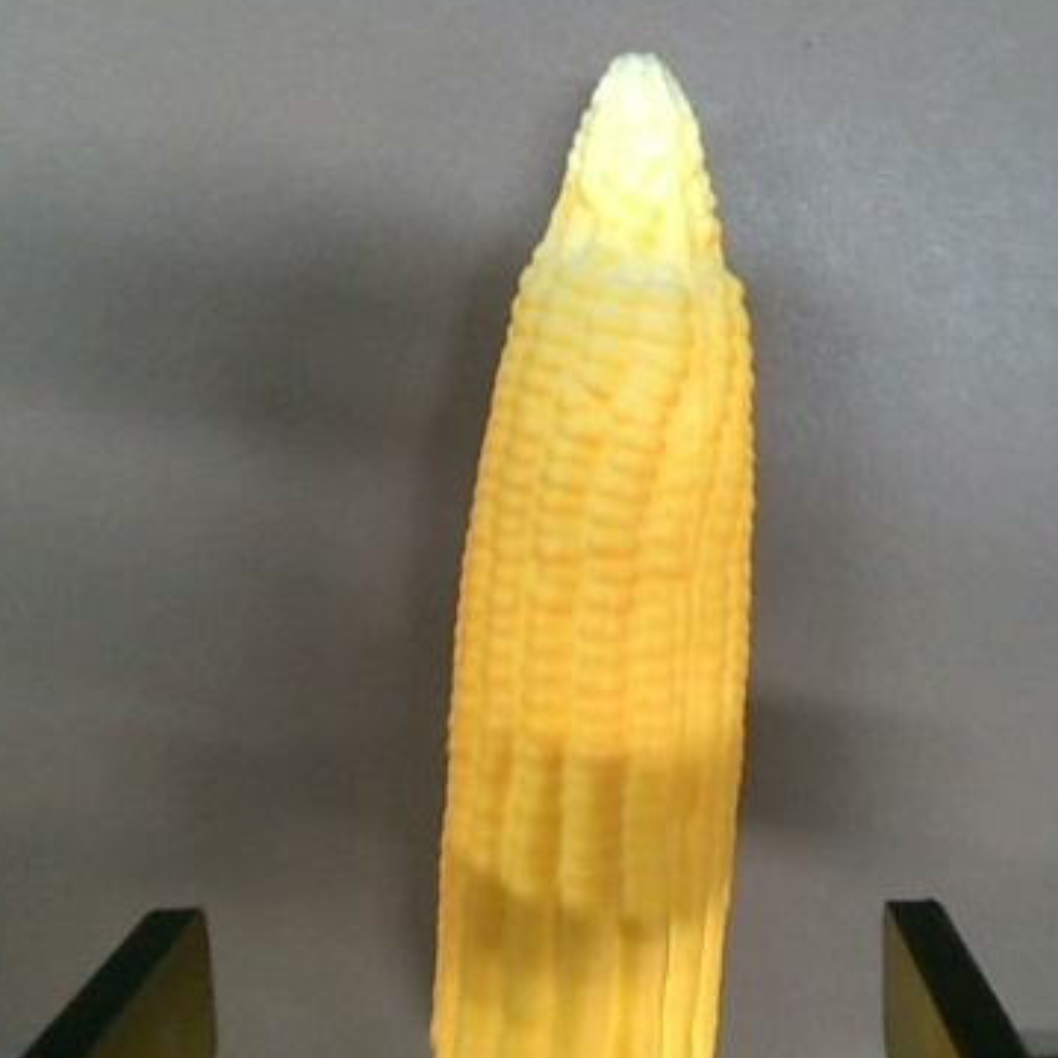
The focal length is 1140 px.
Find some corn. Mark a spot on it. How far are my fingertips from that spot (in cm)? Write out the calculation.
Where the fingertips would meet: pixel (551, 920), depth ≈ 16.4 cm
Corn: pixel (602, 626), depth ≈ 15.8 cm
Ahead = object depth − fingertip depth = 15.8 − 16.4 = -0.6 cm
Right of the fingertips ≈ 0.8 cm
Down from the fingertips ≈ -4.3 cm
Total distance = √(ahead² + right² + down²) = √((-0.6)² + 0.8² + (-4.3)²) = 4.4 cm
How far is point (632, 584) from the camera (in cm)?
15.7
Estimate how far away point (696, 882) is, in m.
0.17
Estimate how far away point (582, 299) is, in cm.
15.7
